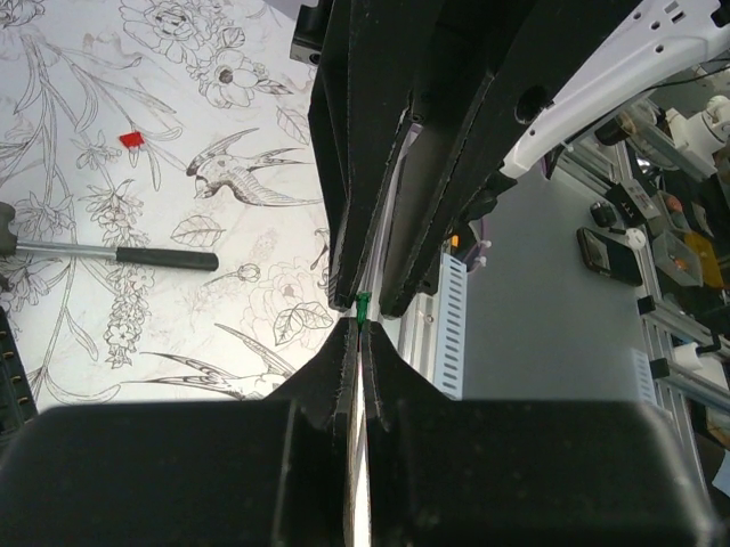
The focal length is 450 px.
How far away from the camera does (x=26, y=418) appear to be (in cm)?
28.5

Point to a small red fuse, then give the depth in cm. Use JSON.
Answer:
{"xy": [131, 138], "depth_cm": 41.4}

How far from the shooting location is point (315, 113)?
163 millimetres

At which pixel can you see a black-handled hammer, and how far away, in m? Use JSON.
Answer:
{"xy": [121, 254], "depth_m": 0.358}

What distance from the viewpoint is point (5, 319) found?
0.305 m

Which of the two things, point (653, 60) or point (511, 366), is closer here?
point (653, 60)

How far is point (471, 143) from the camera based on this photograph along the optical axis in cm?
12.1

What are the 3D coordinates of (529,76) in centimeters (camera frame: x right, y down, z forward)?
(4.1, -4.9, 11.0)

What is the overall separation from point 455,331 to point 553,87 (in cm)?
42.5

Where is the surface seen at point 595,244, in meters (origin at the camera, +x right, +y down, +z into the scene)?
(0.382, -0.051, 0.736)

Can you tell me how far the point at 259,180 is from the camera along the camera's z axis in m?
0.471

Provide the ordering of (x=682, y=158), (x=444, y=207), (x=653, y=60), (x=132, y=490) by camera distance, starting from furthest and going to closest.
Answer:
(x=682, y=158)
(x=653, y=60)
(x=444, y=207)
(x=132, y=490)

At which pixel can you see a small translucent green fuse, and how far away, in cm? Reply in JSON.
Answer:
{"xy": [362, 305], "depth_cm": 15.0}

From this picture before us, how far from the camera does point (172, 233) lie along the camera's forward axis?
1.313 feet

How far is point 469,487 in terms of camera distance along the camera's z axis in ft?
0.100

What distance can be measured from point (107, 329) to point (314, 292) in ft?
0.605

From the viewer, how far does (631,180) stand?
0.878m

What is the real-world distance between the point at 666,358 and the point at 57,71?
0.871 m

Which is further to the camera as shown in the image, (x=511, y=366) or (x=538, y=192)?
(x=538, y=192)

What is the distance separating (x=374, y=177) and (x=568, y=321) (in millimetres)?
594
